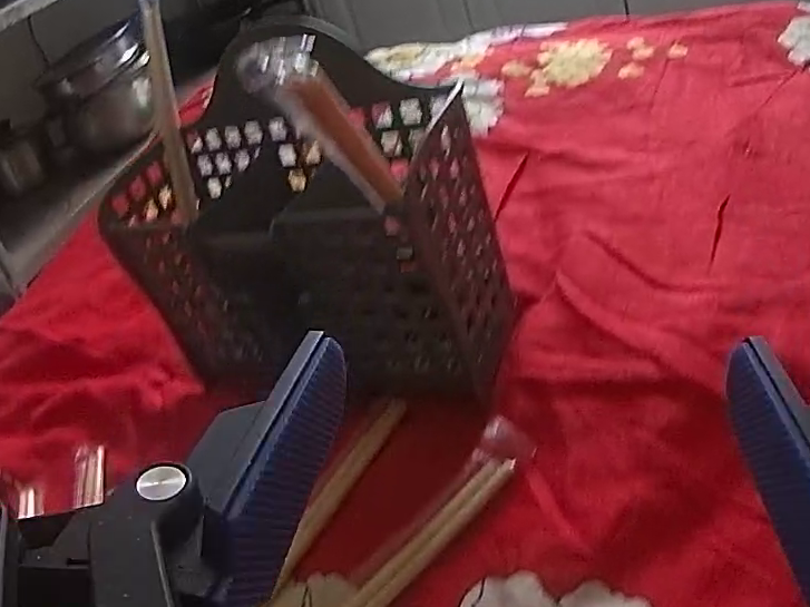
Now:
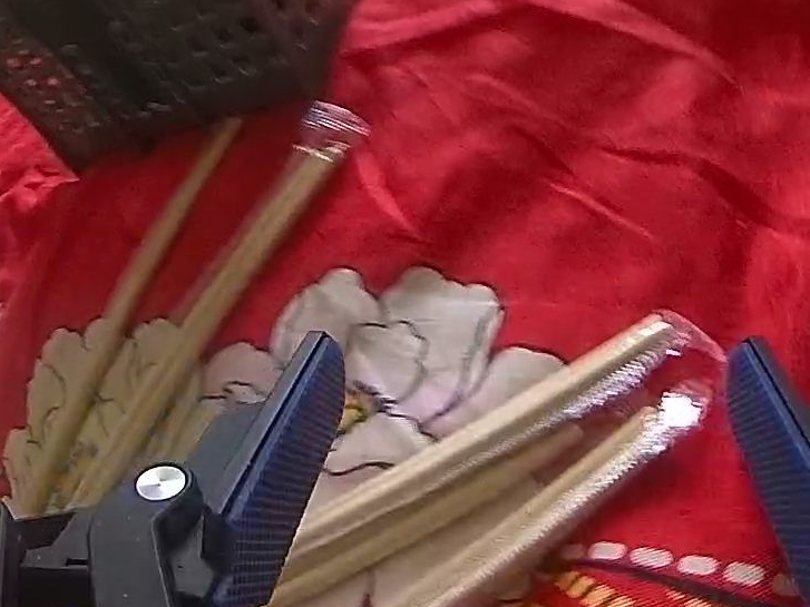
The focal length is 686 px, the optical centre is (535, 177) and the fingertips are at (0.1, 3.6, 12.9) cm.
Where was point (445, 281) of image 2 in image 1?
[611, 593]
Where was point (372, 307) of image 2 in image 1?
[550, 606]
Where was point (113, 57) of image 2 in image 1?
[283, 314]
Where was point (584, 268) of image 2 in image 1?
[721, 597]
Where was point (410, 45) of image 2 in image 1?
[579, 386]
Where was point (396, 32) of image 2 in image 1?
[564, 368]
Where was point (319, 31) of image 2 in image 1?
[490, 344]
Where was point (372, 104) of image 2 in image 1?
[542, 429]
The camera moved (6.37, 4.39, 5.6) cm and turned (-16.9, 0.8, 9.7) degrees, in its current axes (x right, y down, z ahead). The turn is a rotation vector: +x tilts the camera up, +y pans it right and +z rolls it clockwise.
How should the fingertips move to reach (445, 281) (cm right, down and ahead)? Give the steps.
Match in image 1: (611, 593)
Lens distortion: too large to triangulate
Estimated depth ≈ 17.2 cm
Right of the camera = (x − centre x) × depth / focal length = (445 − 535) × 17.2 / 686 = -2.3 cm
Down from the camera = (y − centre y) × depth / focal length = (281 − 177) × 17.2 / 686 = 2.6 cm
From the fingertips = (right, down, depth) − fingertips = (-2.3, 2.6, 17.2) − (0.1, 3.6, 12.9) = (-2.4, -1.0, 4.3) cm
If I closed now, would that point be between the fingertips? no
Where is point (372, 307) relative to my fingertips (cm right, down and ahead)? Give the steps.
Match in image 1: (550, 606)
Lens distortion: too large to triangulate
Estimated depth ≈ 17.4 cm
Right of the camera ≈ -4.3 cm
Down from the camera ≈ 3.4 cm
From the fingertips = (right, down, depth) − fingertips = (-4.3, 3.4, 17.4) − (0.1, 3.6, 12.9) = (-4.4, -0.2, 4.5) cm
If I closed now, would that point be between the fingertips? no
